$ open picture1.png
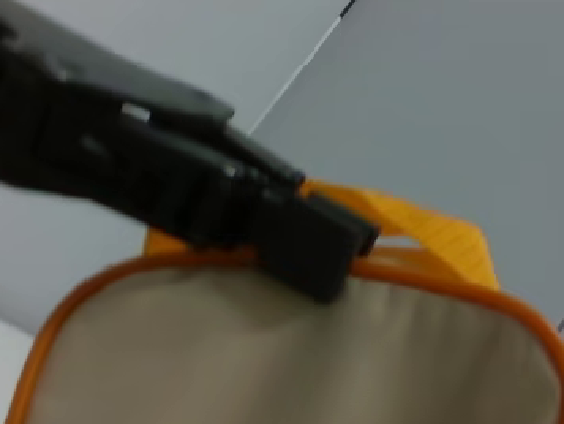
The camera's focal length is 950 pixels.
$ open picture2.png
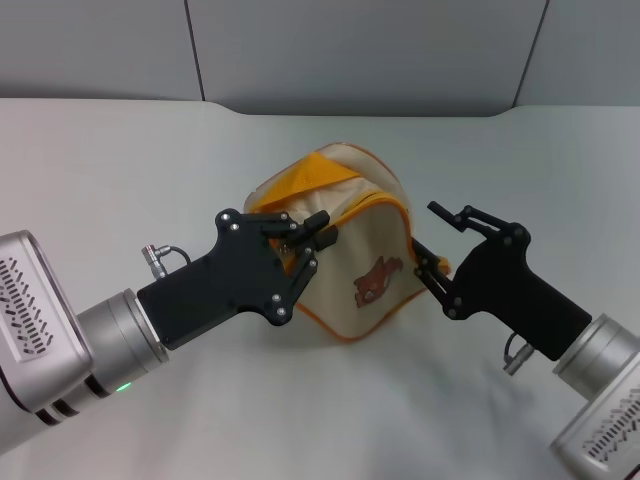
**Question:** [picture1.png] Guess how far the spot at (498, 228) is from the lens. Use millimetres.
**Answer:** 671

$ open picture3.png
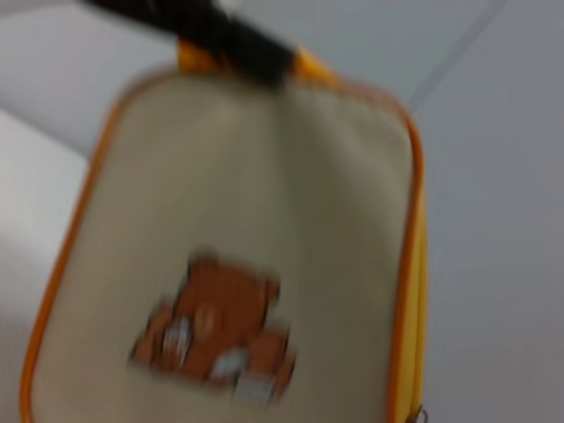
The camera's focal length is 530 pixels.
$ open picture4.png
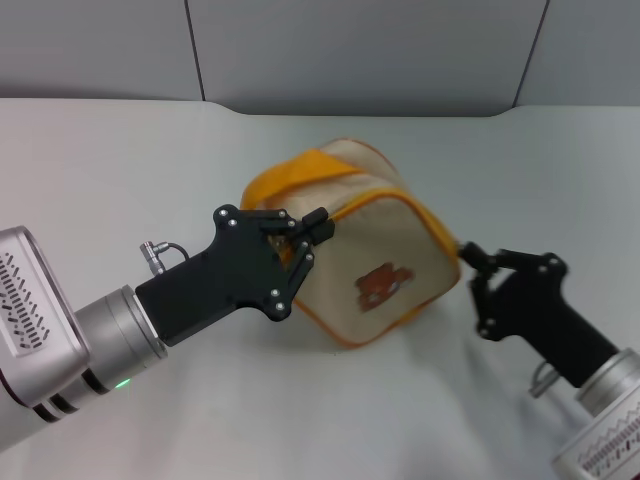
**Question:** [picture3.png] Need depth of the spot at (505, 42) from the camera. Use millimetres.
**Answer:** 582

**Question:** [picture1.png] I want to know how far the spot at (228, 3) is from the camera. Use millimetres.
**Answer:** 884

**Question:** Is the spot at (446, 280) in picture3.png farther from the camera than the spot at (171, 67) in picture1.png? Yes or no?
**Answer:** no

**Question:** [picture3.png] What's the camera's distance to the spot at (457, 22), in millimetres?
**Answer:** 626

